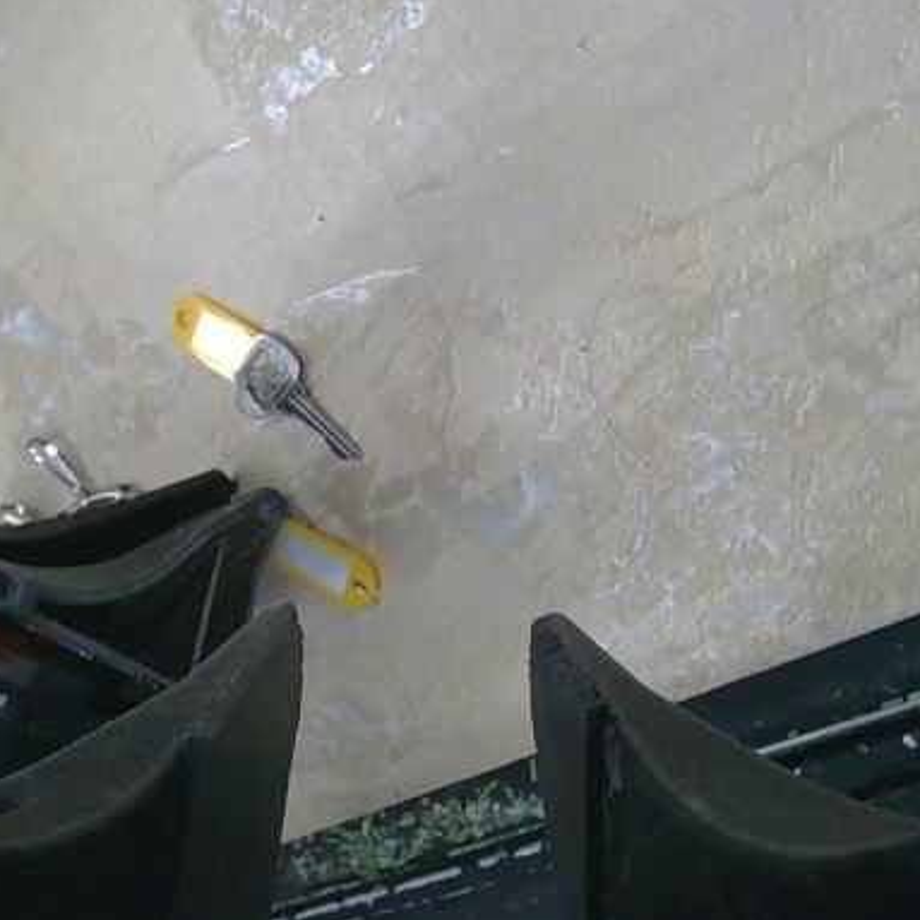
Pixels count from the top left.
### Tell me the sideways distance I'd have to cover to line up with the silver key at (272, 385). Use inches.
2.0 to the left

### Would the silver key at (272, 385) remain out ahead of the end effector after it moves 3 inches forward?
Yes.

